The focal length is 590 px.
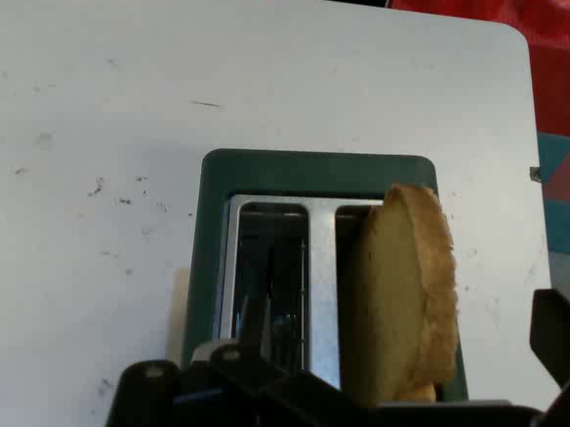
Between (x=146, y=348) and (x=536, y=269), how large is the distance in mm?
303

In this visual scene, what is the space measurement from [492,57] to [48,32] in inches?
17.30

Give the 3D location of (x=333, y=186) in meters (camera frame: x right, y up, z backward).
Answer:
(0.025, 0.014, -0.304)

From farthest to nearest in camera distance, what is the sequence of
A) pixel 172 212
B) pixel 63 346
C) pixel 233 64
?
pixel 233 64, pixel 172 212, pixel 63 346

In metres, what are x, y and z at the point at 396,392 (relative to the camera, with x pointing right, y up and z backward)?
(0.045, -0.072, -0.239)

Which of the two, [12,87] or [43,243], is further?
[12,87]

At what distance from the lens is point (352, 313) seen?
312mm

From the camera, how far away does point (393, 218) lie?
0.262 m

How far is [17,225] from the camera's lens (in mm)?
469

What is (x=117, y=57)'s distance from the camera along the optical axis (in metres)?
0.569

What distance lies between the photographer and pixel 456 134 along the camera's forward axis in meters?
0.537

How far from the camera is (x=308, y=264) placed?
0.281 m

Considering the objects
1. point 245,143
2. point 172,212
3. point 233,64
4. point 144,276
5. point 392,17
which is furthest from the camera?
point 392,17

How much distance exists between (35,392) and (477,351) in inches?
12.14

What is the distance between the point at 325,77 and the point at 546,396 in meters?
0.333

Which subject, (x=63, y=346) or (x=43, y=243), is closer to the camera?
(x=63, y=346)

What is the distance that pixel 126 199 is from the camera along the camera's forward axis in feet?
1.595

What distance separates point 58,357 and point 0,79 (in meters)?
0.280

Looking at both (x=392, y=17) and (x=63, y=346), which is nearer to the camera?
(x=63, y=346)

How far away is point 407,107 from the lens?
552mm

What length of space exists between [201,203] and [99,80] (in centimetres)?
30.5

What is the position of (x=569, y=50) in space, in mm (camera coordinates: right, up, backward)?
(356, 205, -740)

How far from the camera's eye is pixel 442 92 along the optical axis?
56.4 centimetres
